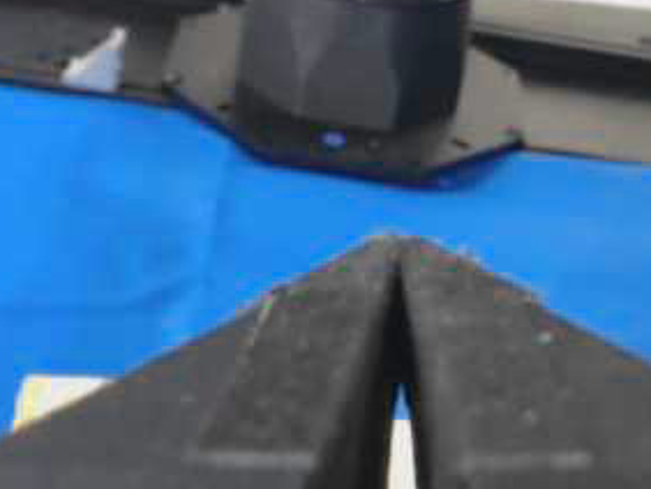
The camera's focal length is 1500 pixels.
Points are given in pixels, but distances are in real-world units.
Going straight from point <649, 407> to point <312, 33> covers 68.6 centimetres.
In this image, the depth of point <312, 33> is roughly 76.9 centimetres.
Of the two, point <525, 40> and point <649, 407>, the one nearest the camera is point <649, 407>.
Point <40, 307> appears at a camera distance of 66.3 centimetres.
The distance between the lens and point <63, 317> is 65.8 centimetres.
